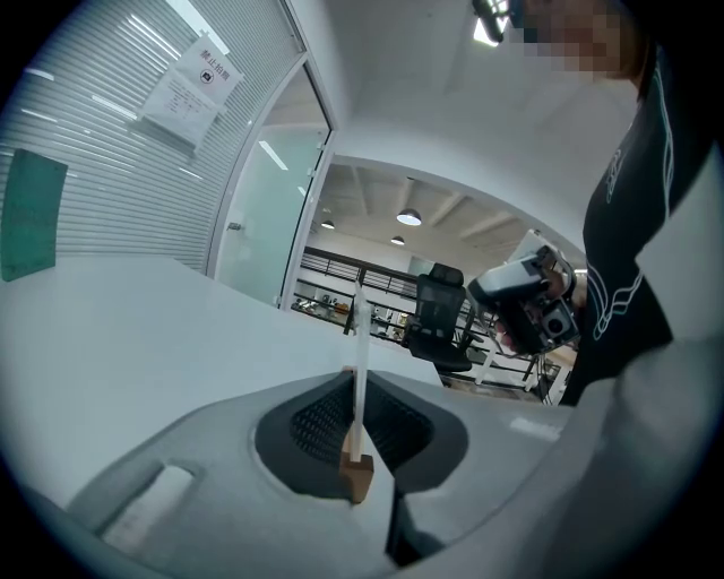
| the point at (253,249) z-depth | 173.0 centimeters |
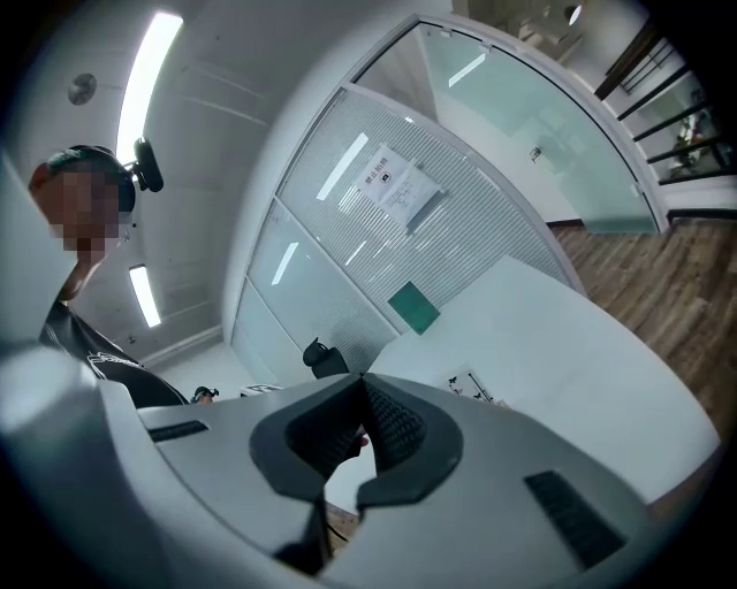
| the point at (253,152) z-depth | 137.6 centimeters |
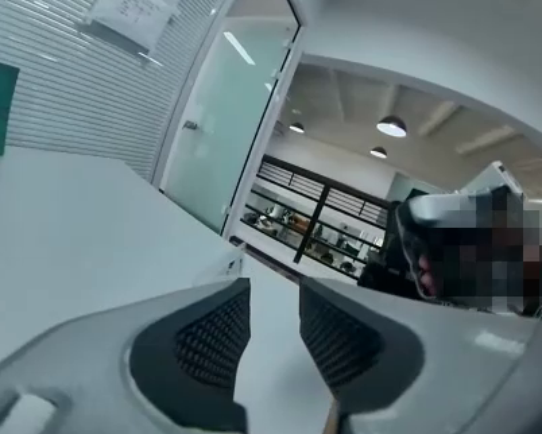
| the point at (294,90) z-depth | 525.7 centimeters |
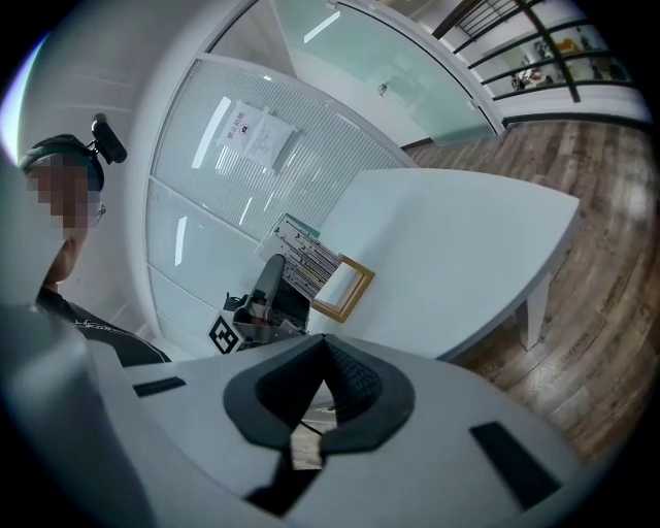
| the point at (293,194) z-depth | 102.1 centimeters |
